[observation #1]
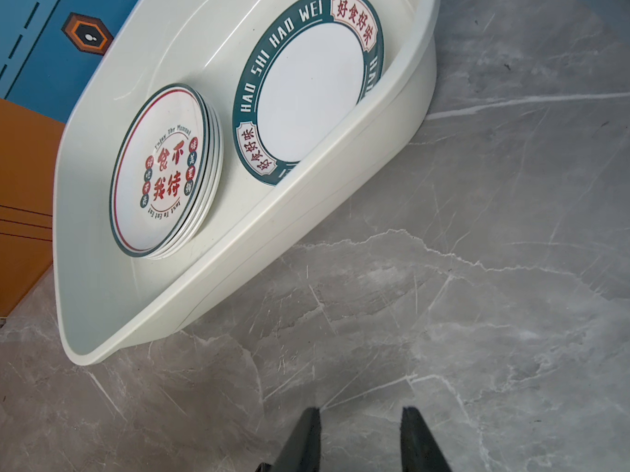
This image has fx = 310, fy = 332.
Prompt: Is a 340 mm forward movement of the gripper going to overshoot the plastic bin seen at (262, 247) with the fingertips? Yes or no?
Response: yes

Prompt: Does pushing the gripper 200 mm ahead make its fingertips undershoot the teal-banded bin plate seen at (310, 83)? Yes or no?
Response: yes

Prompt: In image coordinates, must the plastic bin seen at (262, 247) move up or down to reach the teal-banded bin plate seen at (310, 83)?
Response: up

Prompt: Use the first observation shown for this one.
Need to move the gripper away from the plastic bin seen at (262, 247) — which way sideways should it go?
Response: right

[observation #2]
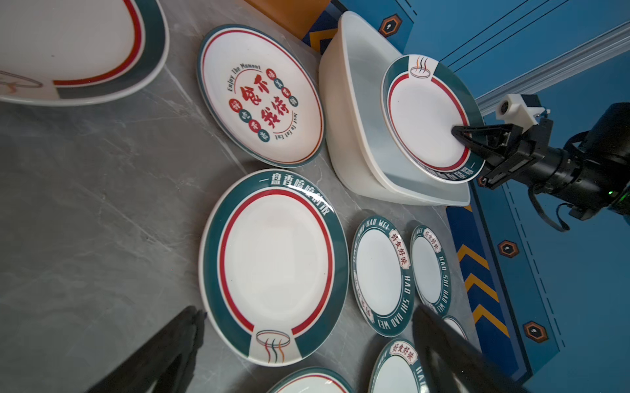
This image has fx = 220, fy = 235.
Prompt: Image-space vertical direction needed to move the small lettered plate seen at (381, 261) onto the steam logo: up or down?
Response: up

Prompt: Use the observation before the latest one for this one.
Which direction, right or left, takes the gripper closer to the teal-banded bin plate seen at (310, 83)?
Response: left

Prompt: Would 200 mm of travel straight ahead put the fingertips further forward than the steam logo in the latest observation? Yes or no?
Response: no

